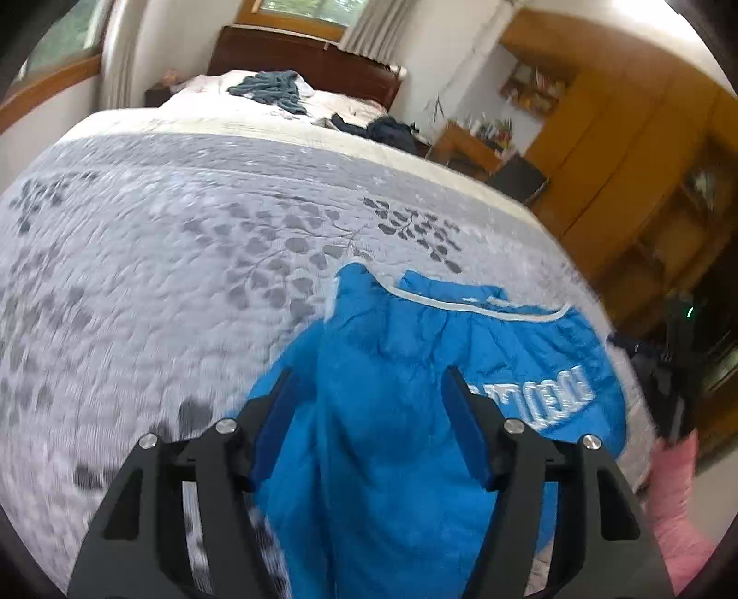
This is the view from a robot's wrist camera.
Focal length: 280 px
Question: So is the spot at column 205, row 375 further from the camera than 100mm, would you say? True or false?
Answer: True.

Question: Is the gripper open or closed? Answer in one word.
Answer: Open

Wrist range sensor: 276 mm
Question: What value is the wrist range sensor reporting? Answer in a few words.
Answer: 276 mm

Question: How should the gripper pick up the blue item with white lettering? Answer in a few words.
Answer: Pinch a fabric fold and lift gently

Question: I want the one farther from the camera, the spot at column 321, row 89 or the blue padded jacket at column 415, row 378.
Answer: The spot at column 321, row 89 is more distant.

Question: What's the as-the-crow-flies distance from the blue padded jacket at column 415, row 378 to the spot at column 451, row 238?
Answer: It comes to 352mm.

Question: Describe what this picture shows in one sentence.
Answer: A two-fingered gripper is held over a blue garment with white lettering on a grey, leaf-patterned bed, with another bed and wooden cabinets in the background.

